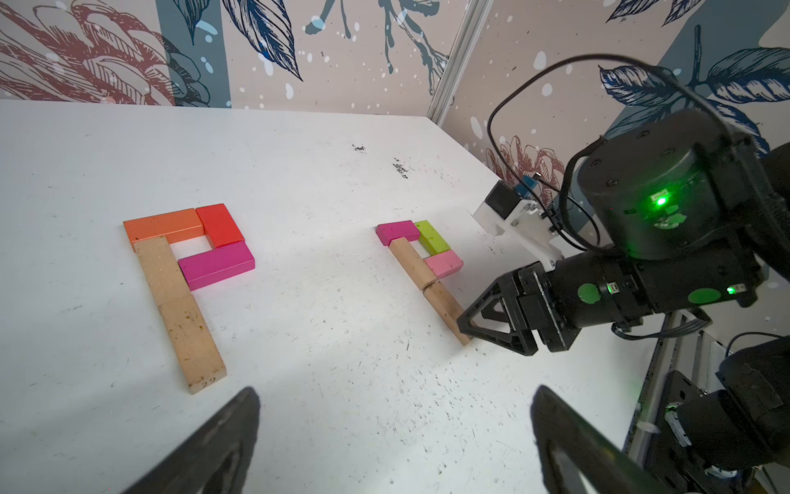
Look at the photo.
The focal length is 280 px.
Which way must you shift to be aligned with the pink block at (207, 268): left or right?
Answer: left
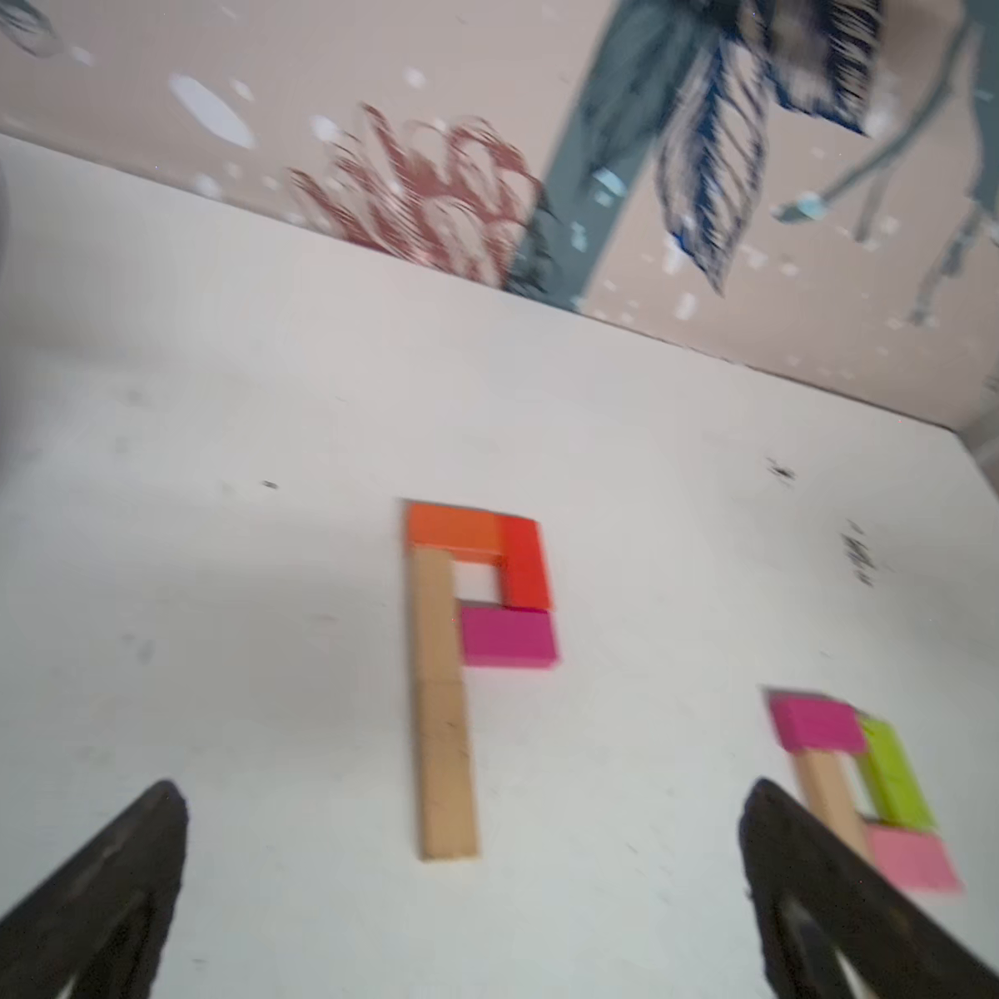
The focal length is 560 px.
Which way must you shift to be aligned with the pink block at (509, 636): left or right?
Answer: right
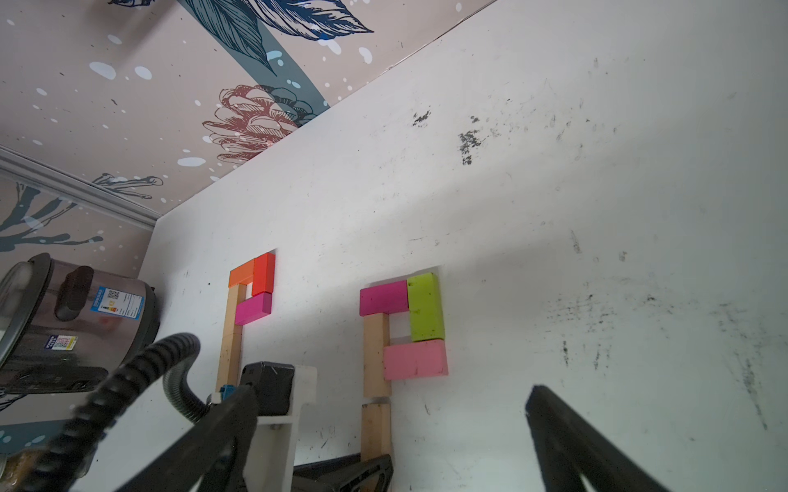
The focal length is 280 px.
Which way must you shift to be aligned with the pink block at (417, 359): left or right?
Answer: right
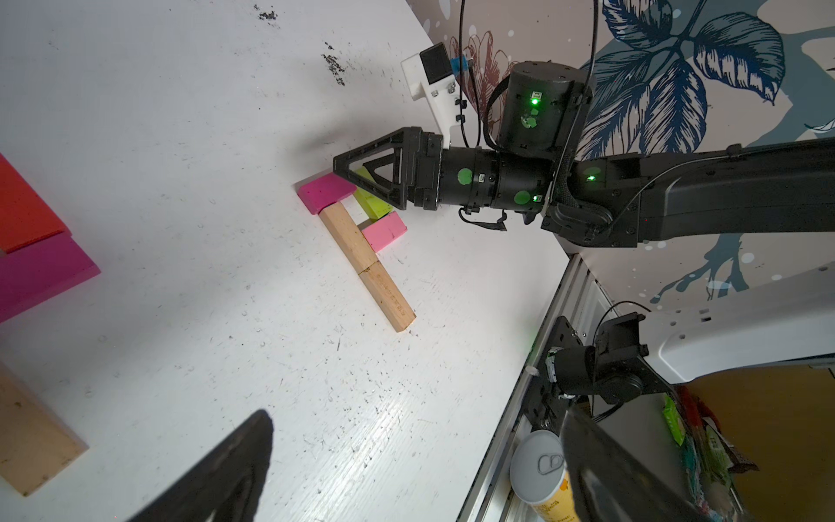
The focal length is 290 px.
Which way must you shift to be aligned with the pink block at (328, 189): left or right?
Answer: left
